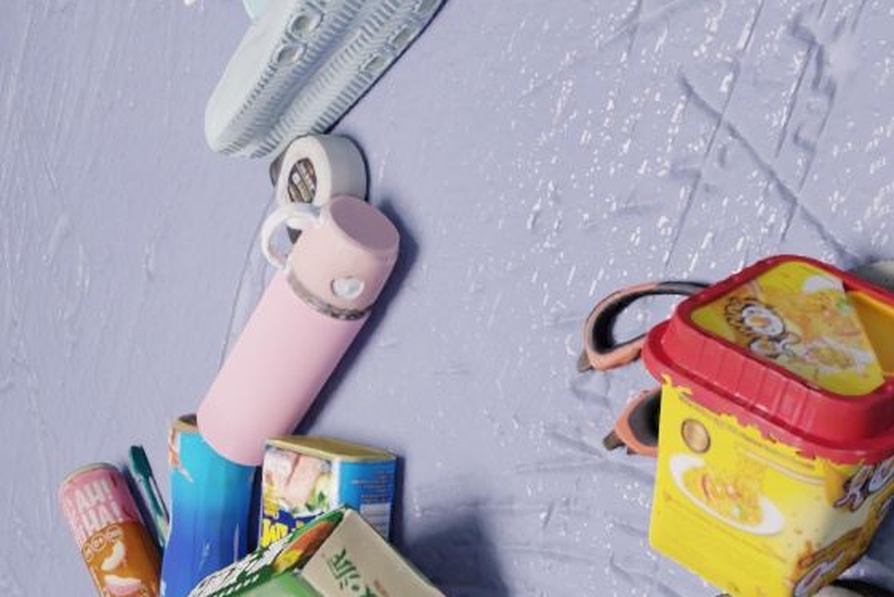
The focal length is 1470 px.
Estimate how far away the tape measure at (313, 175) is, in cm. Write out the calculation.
Edge pixels: (269, 171), (369, 170)
Real size across the line of sight ≈ 6.5 cm
Size in pixels = √((369 - 269)² + (171 - 170)²) = 100 px
Distance = focal length · real size / size in pixels = 1470 · 6.5 / 100 = 95.5 cm
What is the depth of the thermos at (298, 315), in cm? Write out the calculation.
Edge pixels: (354, 196), (223, 458)
Real size across the line of sight ≈ 19.2 cm
Size in pixels = √((354 - 223)² + (458 - 196)²) = 293 px
Distance = focal length · real size / size in pixels = 1470 · 19.2 / 293 = 96.3 cm
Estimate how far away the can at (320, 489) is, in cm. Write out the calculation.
Edge pixels: (260, 490), (396, 490)
Real size across the line of sight ≈ 9.0 cm
Size in pixels = 396 - 260 = 136 px
Distance = focal length · real size / size in pixels = 1470 · 9.0 / 136 = 97.3 cm
